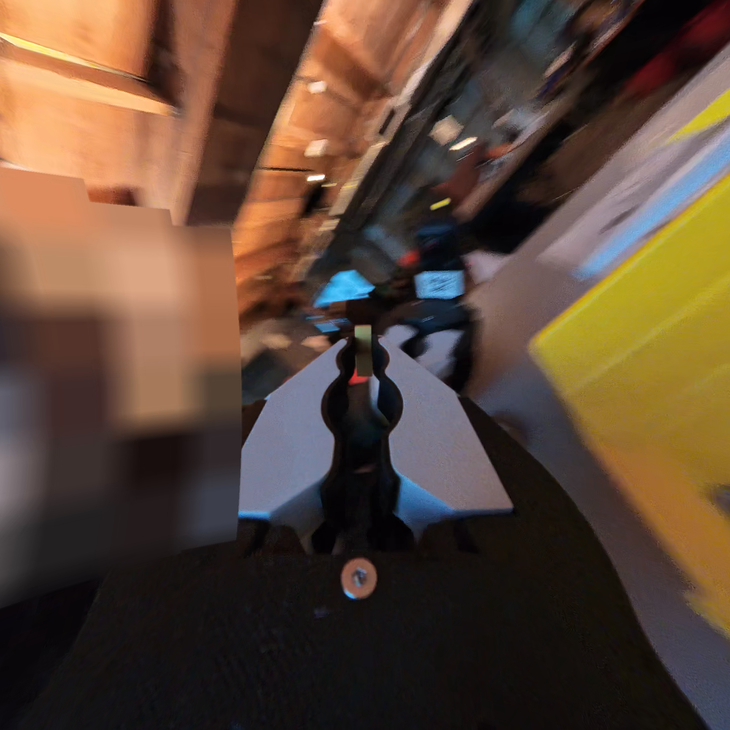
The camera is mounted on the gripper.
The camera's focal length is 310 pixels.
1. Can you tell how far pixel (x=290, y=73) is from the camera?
The distance from the camera to pixel (x=290, y=73) is 297.5 cm.
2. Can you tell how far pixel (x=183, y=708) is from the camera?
The distance from the camera to pixel (x=183, y=708) is 3.8 cm.
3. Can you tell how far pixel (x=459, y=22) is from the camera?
The distance from the camera to pixel (x=459, y=22) is 485.2 cm.
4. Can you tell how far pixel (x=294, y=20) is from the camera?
The distance from the camera to pixel (x=294, y=20) is 259.8 cm.
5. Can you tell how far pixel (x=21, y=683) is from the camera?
The distance from the camera to pixel (x=21, y=683) is 22.6 cm.
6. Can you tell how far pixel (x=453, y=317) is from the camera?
The distance from the camera to pixel (x=453, y=317) is 28.4 cm.
